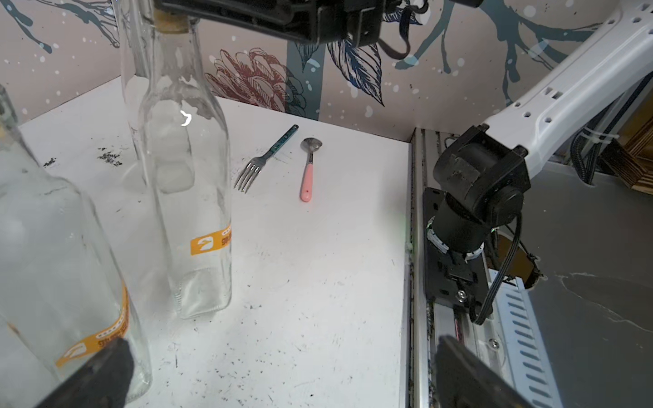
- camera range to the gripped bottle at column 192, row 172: 0.18 meters
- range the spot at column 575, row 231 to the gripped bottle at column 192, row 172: 0.57 meters
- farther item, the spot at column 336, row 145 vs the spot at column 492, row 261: the spot at column 336, row 145
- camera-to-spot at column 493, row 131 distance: 0.37 meters
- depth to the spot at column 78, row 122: 0.52 meters
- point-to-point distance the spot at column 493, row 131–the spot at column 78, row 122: 0.68 meters
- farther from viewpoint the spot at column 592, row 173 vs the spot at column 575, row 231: the spot at column 592, row 173
